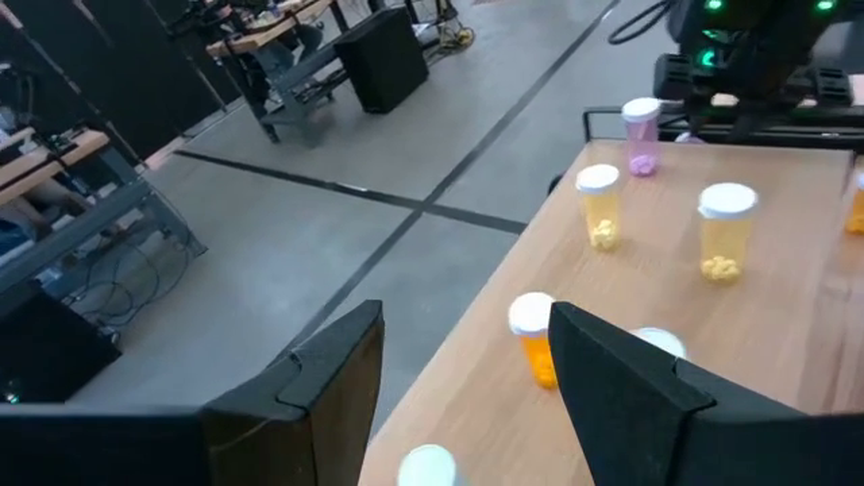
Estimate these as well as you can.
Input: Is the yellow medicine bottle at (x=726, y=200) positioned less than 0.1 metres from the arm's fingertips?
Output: Nope.
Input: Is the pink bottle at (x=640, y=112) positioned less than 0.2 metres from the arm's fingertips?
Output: Nope.
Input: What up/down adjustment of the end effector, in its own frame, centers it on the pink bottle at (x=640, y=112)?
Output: Up 0.038 metres.
